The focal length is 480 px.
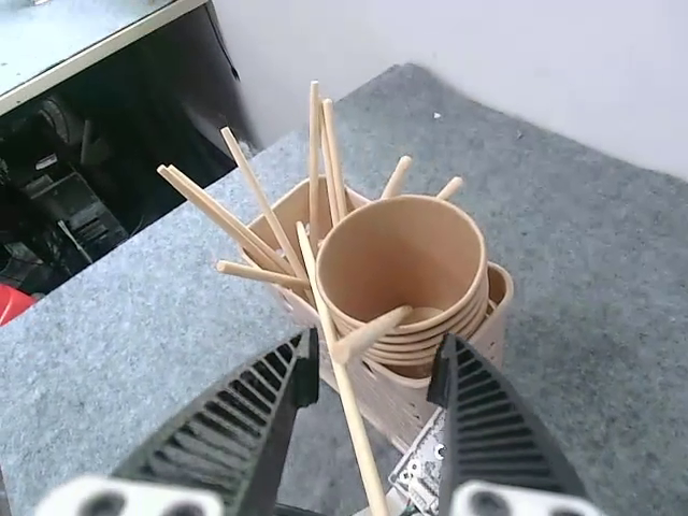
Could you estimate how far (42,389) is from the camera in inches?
18.27

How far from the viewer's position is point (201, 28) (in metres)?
1.074

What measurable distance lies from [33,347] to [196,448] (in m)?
0.514

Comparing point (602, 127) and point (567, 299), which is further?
point (602, 127)

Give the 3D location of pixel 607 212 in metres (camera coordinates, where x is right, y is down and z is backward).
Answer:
(0.230, -0.042, -0.441)

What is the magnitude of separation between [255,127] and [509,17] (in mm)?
841

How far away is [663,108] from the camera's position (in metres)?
0.419

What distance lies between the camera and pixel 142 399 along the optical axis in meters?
0.434

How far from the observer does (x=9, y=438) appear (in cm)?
43.9

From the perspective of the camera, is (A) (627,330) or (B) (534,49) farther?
(B) (534,49)

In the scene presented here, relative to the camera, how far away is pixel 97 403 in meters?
0.441

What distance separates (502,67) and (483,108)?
52 mm

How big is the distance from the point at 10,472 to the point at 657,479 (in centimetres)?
50.7

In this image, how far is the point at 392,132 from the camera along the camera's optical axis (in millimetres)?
580

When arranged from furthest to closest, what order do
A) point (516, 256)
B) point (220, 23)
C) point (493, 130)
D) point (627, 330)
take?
point (220, 23)
point (493, 130)
point (516, 256)
point (627, 330)

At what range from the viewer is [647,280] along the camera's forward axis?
391 millimetres

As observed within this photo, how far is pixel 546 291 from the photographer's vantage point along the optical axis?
15.95 inches

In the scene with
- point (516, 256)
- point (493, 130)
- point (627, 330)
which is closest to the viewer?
point (627, 330)

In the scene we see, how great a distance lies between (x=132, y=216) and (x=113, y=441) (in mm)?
1205

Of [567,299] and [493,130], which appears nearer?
[567,299]

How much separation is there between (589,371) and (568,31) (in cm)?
30.3

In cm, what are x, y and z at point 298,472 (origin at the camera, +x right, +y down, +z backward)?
(-4.3, 16.2, -37.0)

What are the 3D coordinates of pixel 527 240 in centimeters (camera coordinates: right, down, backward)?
(15.7, -1.7, -44.2)
